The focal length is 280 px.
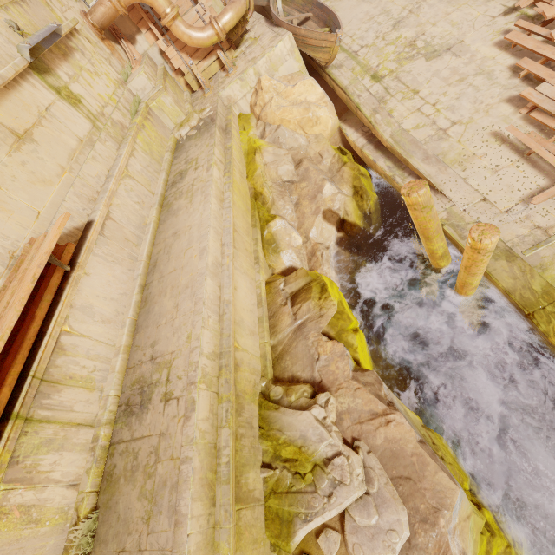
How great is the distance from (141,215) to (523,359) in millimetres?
8210

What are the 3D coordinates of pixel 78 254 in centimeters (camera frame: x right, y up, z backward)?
(-337, 39, -470)

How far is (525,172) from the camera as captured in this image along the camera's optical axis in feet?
17.6

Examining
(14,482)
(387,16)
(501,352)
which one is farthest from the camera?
(387,16)

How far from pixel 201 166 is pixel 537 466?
8682mm

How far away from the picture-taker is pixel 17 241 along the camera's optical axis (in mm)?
4191

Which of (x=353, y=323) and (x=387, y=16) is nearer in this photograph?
(x=353, y=323)

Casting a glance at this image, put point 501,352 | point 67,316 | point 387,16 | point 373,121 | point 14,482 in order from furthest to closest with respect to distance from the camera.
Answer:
point 387,16 → point 373,121 → point 501,352 → point 67,316 → point 14,482

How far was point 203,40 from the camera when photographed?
895 cm

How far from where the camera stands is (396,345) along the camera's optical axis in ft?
19.7

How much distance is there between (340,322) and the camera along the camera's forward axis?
5387 mm

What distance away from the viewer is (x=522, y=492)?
4.31m

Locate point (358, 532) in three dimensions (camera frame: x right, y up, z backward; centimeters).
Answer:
(95, -300, -326)

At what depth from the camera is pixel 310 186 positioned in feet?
24.3

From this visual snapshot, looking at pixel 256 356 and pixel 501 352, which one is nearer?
pixel 256 356

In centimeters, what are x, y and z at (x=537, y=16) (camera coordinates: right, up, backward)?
(599, 601, -640)

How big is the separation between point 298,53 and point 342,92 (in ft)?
6.26

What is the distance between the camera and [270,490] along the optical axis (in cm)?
374

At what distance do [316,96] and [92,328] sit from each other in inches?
339

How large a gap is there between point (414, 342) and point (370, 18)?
10.1m

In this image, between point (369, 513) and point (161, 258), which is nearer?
point (369, 513)

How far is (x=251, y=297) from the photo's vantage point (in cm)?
551

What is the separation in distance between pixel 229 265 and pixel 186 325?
140cm
